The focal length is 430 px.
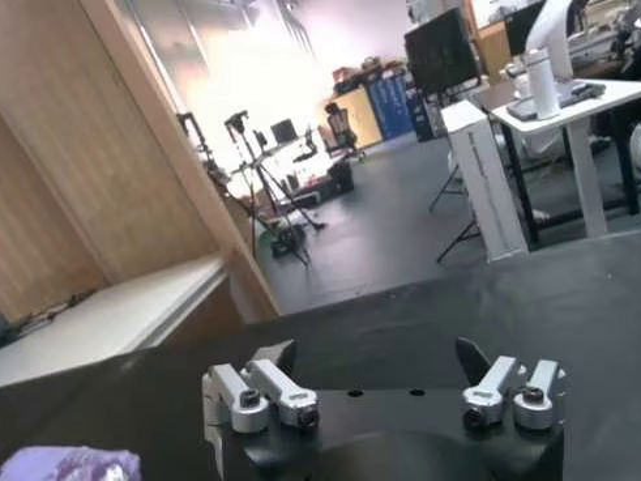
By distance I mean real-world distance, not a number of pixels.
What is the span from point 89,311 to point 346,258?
199.6 cm

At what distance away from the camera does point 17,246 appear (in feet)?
6.572

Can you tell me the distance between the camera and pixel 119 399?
28.83 inches

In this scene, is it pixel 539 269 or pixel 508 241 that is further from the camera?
pixel 508 241

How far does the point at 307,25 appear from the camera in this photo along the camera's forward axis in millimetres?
5596

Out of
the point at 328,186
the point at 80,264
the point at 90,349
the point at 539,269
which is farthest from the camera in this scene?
the point at 328,186

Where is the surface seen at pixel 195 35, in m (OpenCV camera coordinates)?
(-1.455, -2.391, 5.196)

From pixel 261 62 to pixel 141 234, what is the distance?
460.7 centimetres

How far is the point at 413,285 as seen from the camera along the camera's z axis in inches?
25.85

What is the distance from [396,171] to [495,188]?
394.1cm

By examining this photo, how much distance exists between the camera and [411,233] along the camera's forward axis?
3.096 meters

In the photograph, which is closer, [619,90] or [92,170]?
[619,90]

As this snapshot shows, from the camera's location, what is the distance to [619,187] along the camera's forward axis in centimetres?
220.8

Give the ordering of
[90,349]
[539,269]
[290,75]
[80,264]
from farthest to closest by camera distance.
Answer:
[290,75]
[80,264]
[90,349]
[539,269]

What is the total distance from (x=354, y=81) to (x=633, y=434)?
5887 mm

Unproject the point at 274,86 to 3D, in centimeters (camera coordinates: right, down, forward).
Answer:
(-59.1, -202.9, 579.8)

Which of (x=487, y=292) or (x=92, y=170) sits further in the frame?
(x=92, y=170)

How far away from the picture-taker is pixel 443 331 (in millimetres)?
517

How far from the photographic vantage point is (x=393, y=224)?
344.1cm

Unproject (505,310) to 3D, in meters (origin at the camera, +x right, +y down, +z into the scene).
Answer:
(0.223, 0.084, 0.498)

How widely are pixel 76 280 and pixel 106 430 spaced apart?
5.141 ft

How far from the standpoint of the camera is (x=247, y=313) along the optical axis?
1.481 m

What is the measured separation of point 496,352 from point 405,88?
5.735 m
